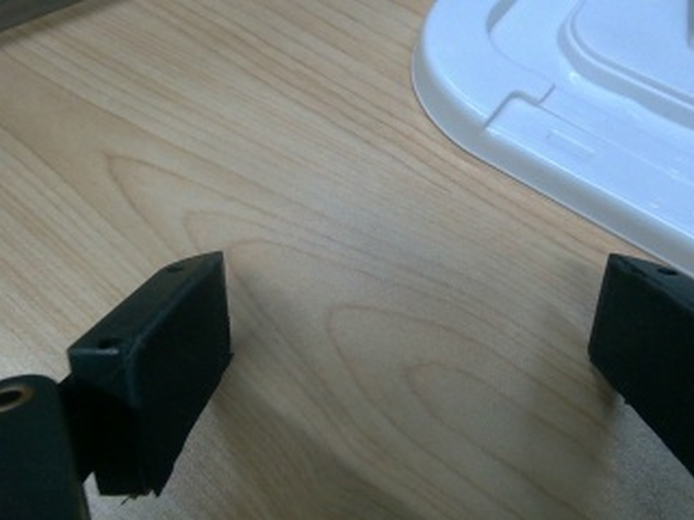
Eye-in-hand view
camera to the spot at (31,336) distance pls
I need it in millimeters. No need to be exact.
106

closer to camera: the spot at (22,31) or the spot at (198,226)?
spot at (198,226)

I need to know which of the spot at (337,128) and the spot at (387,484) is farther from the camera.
spot at (337,128)

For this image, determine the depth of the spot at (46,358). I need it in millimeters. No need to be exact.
104

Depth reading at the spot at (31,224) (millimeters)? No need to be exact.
120

